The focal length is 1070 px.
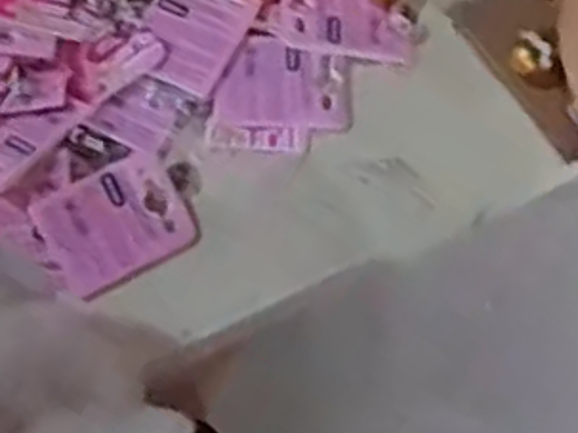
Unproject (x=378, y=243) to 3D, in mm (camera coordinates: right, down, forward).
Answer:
(40, 12, 497)

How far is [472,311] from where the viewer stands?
123.8 cm

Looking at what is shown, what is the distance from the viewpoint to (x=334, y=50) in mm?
508

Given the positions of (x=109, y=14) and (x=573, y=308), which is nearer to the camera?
(x=109, y=14)

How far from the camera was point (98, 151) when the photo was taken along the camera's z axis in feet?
1.58

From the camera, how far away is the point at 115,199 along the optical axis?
468 mm

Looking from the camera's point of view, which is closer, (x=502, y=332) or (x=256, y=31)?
(x=256, y=31)

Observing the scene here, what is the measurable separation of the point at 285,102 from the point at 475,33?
0.10m

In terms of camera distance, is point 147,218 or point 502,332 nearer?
point 147,218

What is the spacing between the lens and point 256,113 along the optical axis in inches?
19.56

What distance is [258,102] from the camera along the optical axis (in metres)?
0.50

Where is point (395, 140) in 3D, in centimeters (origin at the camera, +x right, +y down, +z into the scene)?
(4.9, -3.5, 50.0)

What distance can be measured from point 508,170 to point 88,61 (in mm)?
198

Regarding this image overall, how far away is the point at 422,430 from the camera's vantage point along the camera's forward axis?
1247mm

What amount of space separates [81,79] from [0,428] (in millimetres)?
221

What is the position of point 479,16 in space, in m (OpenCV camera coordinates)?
(0.093, -0.098, 0.532)

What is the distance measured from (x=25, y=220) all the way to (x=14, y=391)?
0.17 meters

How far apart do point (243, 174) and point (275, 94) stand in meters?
0.04

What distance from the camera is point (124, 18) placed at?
0.50m

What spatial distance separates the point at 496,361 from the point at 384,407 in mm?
137

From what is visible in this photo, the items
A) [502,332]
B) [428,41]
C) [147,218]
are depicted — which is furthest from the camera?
[502,332]

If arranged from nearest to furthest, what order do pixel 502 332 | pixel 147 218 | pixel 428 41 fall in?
pixel 147 218
pixel 428 41
pixel 502 332

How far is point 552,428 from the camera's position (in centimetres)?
125.4
